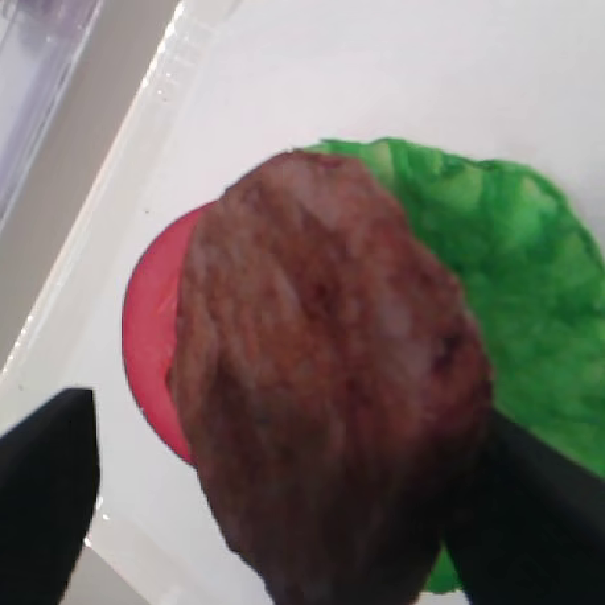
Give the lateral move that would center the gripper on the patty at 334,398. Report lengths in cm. Something like 1.1 cm to the right.
